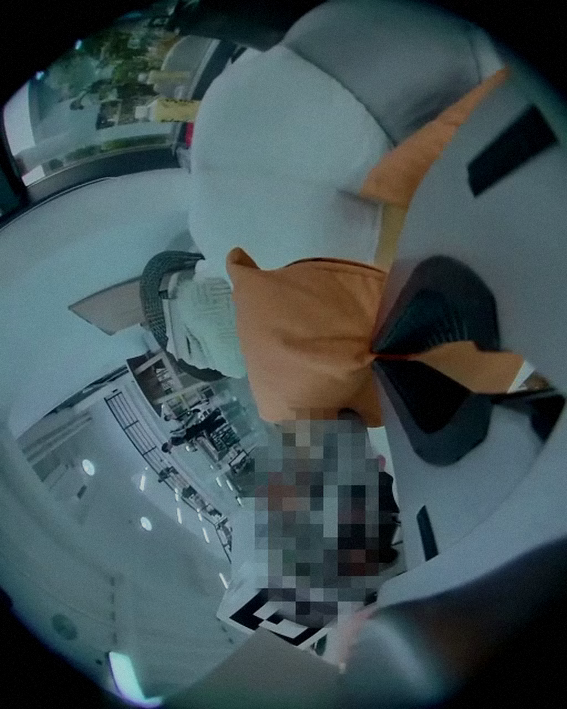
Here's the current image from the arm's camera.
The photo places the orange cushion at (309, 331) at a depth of 108 millimeters.
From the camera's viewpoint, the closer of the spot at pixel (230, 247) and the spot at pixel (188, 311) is the spot at pixel (230, 247).
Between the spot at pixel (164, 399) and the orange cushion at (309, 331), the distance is 1764 millimeters.
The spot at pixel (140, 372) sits 1198 millimeters from the camera.
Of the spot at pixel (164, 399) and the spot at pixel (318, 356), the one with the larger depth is the spot at pixel (164, 399).
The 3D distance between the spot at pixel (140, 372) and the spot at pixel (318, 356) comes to 1738 millimeters.
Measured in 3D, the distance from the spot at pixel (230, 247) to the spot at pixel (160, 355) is 1482 millimeters.
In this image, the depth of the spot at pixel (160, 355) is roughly 1300 millimeters.
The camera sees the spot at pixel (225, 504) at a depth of 5173 millimeters.
